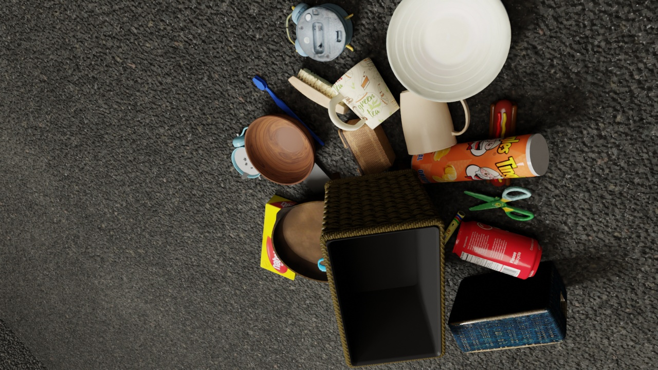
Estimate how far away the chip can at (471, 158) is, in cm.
75.9
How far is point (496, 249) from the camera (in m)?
0.819
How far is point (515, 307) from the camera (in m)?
0.834
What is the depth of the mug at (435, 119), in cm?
76.7
